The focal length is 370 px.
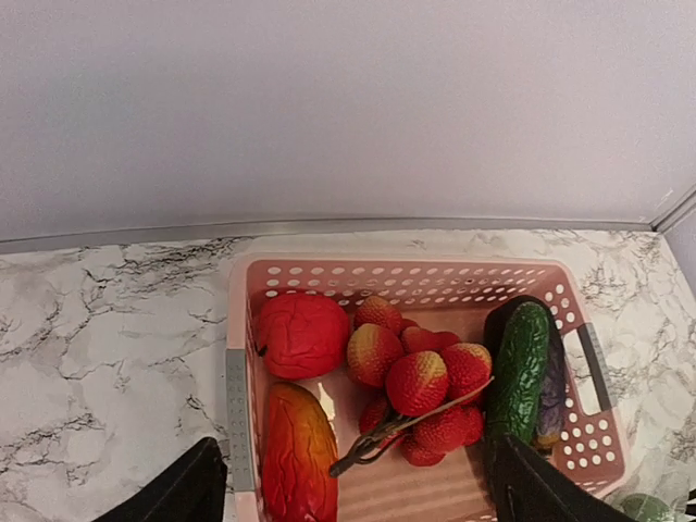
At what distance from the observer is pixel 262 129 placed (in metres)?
0.267

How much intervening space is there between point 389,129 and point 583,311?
235mm

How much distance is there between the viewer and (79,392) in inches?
8.77

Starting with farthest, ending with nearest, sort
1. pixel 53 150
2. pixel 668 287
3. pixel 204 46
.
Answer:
1. pixel 668 287
2. pixel 53 150
3. pixel 204 46

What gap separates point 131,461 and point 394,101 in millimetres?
343

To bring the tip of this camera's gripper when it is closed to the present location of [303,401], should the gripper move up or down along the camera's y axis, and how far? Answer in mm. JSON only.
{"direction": "down", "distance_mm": 37}

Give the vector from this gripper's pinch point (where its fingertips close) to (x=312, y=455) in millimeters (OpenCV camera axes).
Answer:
(-27, 64, 116)

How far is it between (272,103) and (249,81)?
27mm

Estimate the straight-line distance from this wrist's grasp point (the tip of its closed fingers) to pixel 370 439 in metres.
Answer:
0.109

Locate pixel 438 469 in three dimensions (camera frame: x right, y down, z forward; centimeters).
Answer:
(6.9, 16.4, 26.4)

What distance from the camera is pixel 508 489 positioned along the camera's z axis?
0.244ft

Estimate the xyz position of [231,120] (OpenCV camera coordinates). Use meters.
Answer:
(-0.093, -0.111, 0.250)

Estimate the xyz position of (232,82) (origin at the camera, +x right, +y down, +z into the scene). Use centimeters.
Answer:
(-8.5, -12.9, 22.3)

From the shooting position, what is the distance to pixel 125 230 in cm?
31.4

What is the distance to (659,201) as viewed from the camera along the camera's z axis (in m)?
0.528

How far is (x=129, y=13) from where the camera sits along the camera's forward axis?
0.156 m

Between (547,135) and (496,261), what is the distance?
167 millimetres

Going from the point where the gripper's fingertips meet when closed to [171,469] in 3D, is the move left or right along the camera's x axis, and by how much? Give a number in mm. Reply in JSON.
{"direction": "left", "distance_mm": 45}

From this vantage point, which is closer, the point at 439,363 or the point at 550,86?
the point at 439,363

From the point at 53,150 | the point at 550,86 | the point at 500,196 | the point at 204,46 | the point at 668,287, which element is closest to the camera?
the point at 204,46

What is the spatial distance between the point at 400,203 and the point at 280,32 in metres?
0.227

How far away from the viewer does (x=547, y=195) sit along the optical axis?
0.432m

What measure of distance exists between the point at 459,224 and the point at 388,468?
27.9 centimetres

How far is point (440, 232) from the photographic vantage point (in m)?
0.403

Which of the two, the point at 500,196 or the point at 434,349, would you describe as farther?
the point at 500,196

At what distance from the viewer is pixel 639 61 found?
25.2 cm

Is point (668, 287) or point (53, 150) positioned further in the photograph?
point (668, 287)
